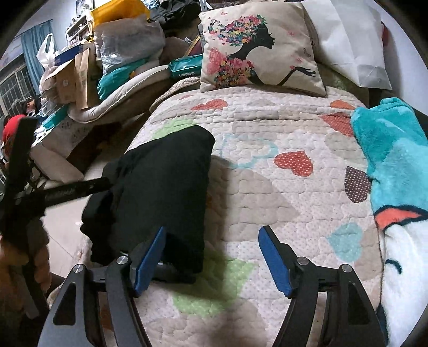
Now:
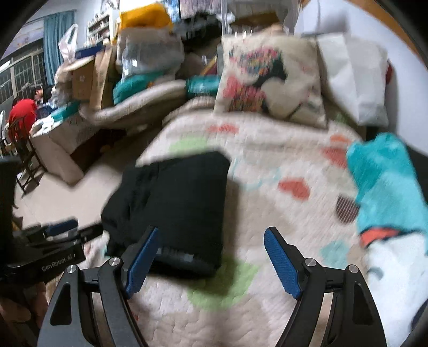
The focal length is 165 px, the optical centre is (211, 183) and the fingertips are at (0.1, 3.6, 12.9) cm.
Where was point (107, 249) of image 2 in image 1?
[93, 254]
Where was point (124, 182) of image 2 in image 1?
[103, 178]
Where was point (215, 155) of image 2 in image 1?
[192, 131]
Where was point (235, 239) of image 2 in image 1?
[225, 232]
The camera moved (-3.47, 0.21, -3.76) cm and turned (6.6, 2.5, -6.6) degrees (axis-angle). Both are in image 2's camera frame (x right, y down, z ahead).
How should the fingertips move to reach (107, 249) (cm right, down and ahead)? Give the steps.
In image 1: (93, 254)
Lens distortion: too large to triangulate
Estimated depth: about 19.2 cm
Right of the camera: about -15.2 cm
Down from the camera: about 9.7 cm
Offset = (right, down, depth) - fingertips = (-15.2, 9.7, 19.2) - (0.1, 3.6, 12.9) = (-15.3, 6.1, 6.3) cm
Between the fingers? no
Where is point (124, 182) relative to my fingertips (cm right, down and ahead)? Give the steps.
In image 1: (103, 178)
Lens distortion: too large to triangulate
Estimated depth: about 24.8 cm
Right of the camera: about -14.6 cm
Down from the camera: about -0.2 cm
Offset = (right, down, depth) - fingertips = (-14.6, -0.2, 24.8) - (0.1, 3.6, 12.9) = (-14.7, -3.8, 11.9) cm
Between the fingers? no
